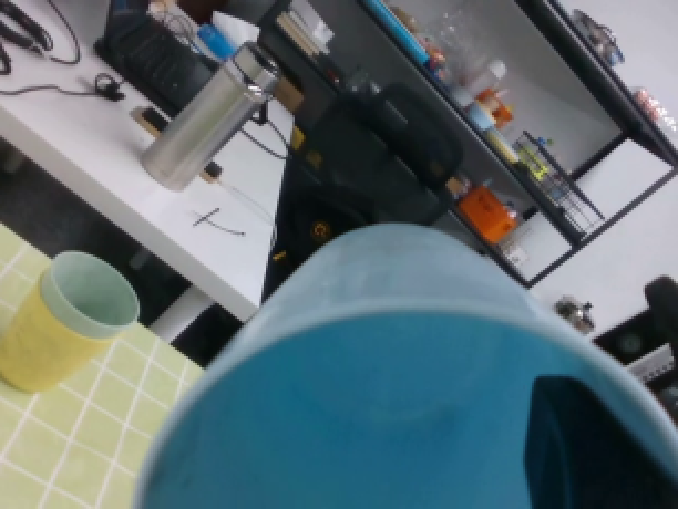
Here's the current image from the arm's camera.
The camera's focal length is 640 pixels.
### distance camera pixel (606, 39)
2.34 metres

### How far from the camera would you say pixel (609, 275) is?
2.80 metres

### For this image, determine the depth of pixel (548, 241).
2.75 metres

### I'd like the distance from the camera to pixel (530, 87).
2.57 metres

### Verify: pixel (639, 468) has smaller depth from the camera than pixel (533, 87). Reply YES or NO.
YES

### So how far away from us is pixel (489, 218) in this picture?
2.55 metres

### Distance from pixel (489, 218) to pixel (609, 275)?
0.66 metres

